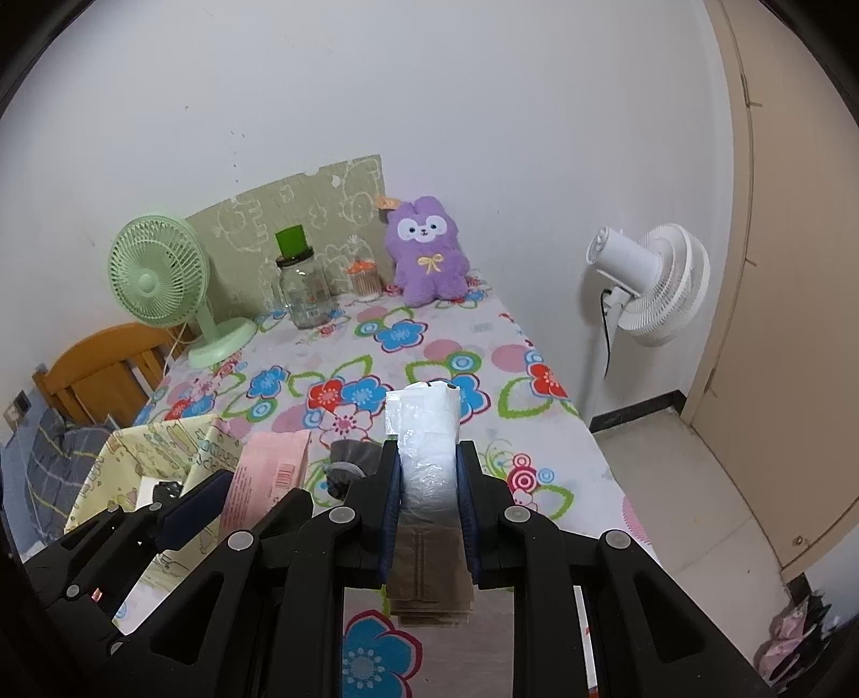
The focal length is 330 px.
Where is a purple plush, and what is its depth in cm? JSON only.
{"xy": [422, 243], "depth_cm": 55.8}
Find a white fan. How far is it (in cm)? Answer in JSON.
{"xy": [660, 275], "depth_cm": 53.7}
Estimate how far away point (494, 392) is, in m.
0.376
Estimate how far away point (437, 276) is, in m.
0.562
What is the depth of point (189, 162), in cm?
46.8
